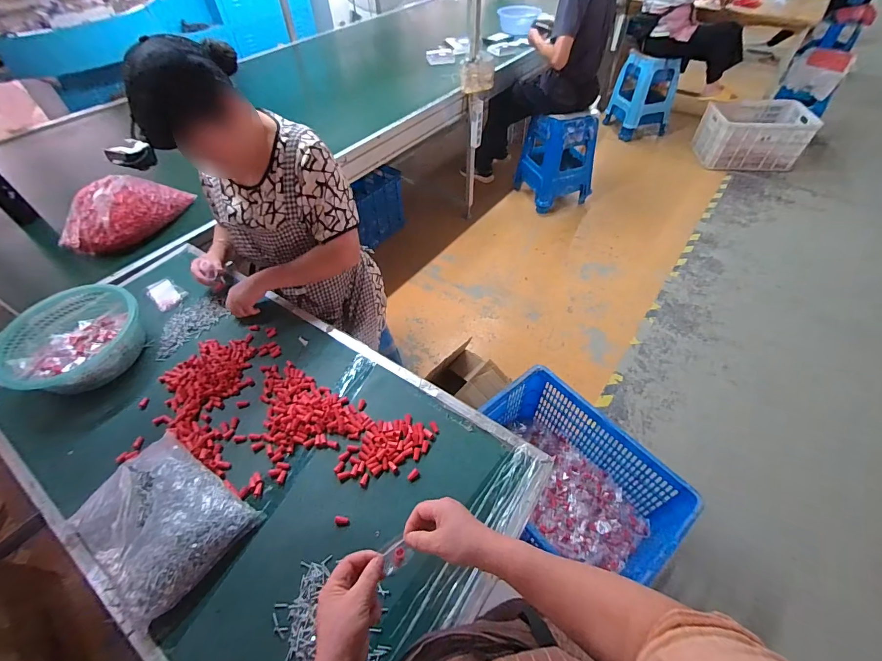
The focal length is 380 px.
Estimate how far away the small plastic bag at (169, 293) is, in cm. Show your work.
Edge pixels: (156, 306), (180, 287)
True size ≈ 8.2 cm
Size in the image = √((180 − 156)² + (306 − 287)²) = 31 px
Distance = focal length × true size / size in the image = 380 × 8.2 / 31 = 100.5 cm
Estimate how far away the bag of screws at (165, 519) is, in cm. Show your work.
Edge pixels: (139, 628), (261, 511)
True size ≈ 28.5 cm
Size in the image = √((261 − 139)² + (628 − 511)²) = 169 px
Distance = focal length × true size / size in the image = 380 × 28.5 / 169 = 64.1 cm
